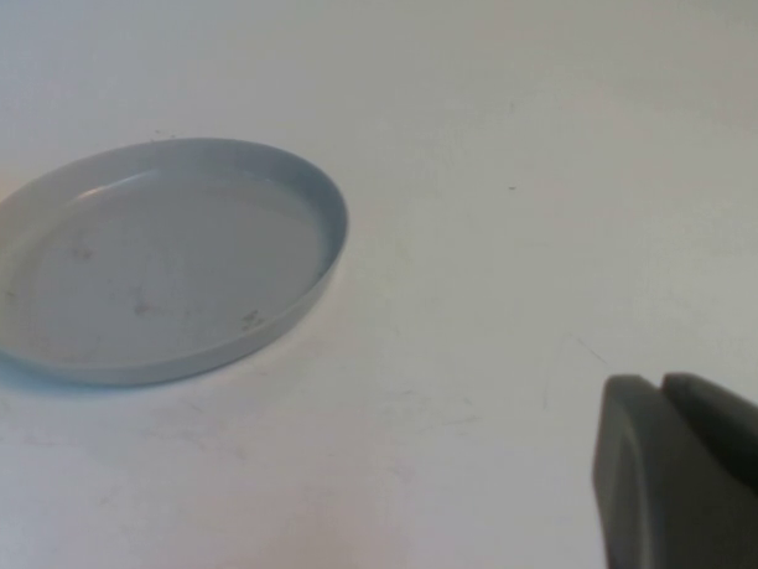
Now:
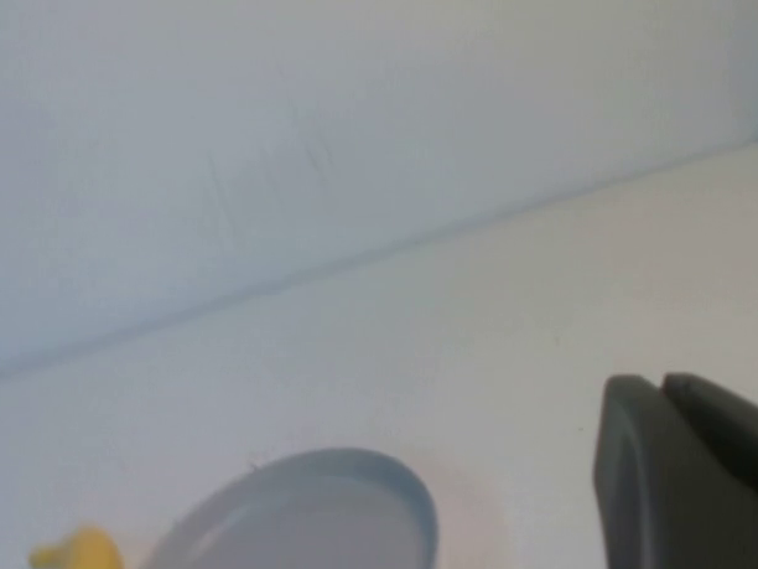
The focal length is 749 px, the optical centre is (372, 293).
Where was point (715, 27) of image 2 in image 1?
out of view
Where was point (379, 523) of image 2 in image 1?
[281, 224]
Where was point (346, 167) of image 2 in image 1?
out of view
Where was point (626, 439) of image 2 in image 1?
on the gripper
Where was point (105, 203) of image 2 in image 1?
out of view
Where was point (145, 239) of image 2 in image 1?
out of view
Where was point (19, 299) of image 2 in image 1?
out of view
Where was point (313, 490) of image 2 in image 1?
[215, 179]
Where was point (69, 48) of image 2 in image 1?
out of view
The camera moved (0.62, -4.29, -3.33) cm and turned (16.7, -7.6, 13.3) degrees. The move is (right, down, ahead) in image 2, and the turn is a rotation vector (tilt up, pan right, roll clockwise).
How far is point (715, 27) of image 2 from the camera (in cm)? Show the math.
Match in image 1: out of view, so can't triangulate
Estimated depth ≈ 66.9 cm
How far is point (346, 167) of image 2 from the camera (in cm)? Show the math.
Match in image 1: out of view, so can't triangulate
Estimated depth ≈ 65.1 cm
